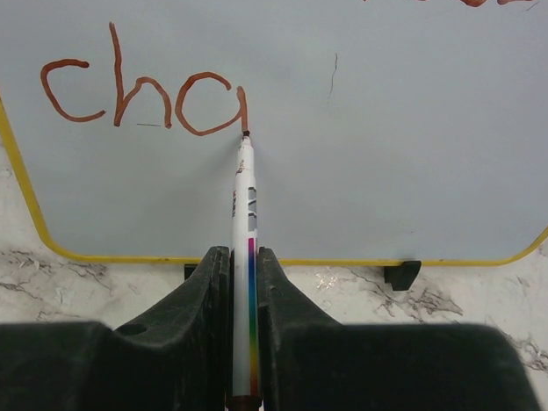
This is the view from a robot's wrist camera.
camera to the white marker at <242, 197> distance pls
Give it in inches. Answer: 6.2 in
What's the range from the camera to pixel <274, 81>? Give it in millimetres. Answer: 180 mm
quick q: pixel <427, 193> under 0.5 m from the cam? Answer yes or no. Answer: Yes
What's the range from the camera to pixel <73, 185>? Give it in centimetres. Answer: 20.5 cm
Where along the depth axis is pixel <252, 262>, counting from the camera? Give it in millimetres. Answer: 135 mm
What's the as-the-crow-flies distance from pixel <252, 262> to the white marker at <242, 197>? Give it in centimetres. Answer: 3.4 cm
